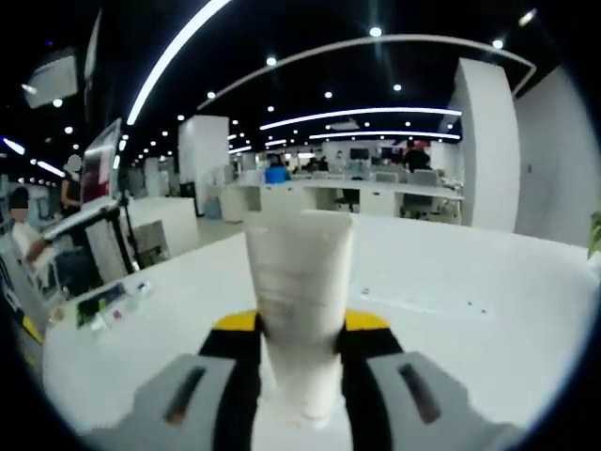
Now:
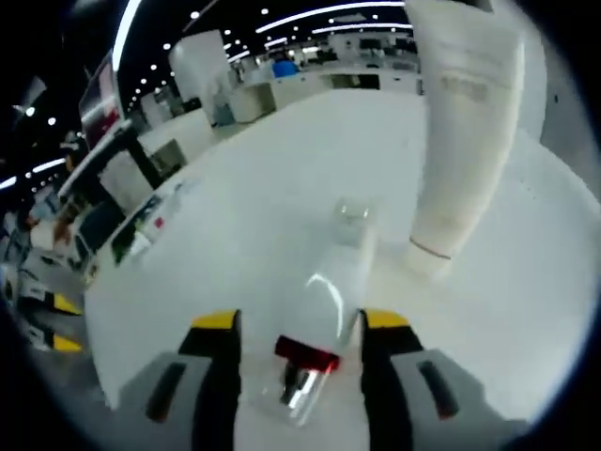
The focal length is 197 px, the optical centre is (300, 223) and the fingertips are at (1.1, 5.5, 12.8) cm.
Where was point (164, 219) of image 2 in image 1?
[122, 313]
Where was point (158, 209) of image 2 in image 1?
[118, 302]
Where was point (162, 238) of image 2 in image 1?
[118, 328]
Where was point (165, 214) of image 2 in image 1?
[123, 310]
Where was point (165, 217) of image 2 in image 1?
[123, 312]
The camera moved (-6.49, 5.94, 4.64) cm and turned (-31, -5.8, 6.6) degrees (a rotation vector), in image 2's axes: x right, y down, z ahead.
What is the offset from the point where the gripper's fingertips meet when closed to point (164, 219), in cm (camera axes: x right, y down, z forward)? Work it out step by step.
Match in image 1: (122, 313)
Lens distortion: too large to triangulate
Depth by eye ≈ 25.4 cm
Right of the camera ≈ -21.1 cm
Down from the camera ≈ -0.7 cm
Offset = (right, down, depth) - fingertips = (-21.1, -0.7, 25.4) - (1.1, 5.5, 12.8) = (-22.2, -6.2, 12.6) cm
Would the fingertips close on that exact spot? no
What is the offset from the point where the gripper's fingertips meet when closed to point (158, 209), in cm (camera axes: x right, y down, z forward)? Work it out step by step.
Match in image 1: (118, 302)
Lens distortion: too large to triangulate
Depth by eye ≈ 24.4 cm
Right of the camera ≈ -21.8 cm
Down from the camera ≈ -2.2 cm
Offset = (right, down, depth) - fingertips = (-21.8, -2.2, 24.4) - (1.1, 5.5, 12.8) = (-22.9, -7.7, 11.6) cm
Would the fingertips close on that exact spot? no
